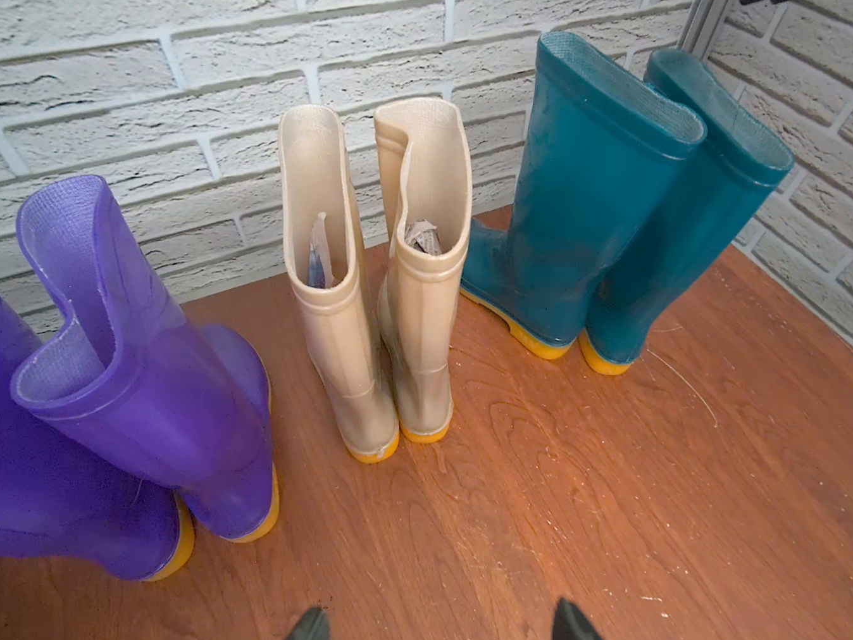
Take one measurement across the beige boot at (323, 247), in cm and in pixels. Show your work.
Actual size ~ 29.1 cm
Edge pixels: (297, 107), (364, 462)
Size in the image = sqrt((364 - 297)**2 + (462 - 107)**2) = 361 px
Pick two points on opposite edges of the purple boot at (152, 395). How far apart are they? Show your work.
Actual size ~ 26.3 cm
Edge pixels: (21, 247), (270, 528)
Size in the image = sqrt((270 - 21)**2 + (528 - 247)**2) = 375 px
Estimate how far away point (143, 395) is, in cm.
20.1
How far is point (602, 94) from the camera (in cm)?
27.6
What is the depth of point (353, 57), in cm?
48.5
